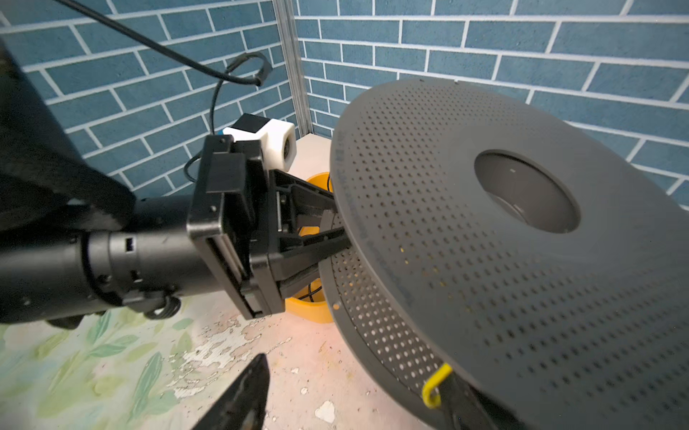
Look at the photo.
Straight-line from the fingertips, is the yellow bin seen at (314, 311) further than 480 mm away? Reply YES or NO.
NO
Toward which side of the frame must the grey perforated plastic spool seen at (553, 315) be moved to get to the yellow bin seen at (314, 311)? Say left or right.
left
Suppose the grey perforated plastic spool seen at (553, 315) doesn't move. Would the yellow bin seen at (314, 311) have to travel farther from the camera or closer to the camera to reach it?
closer
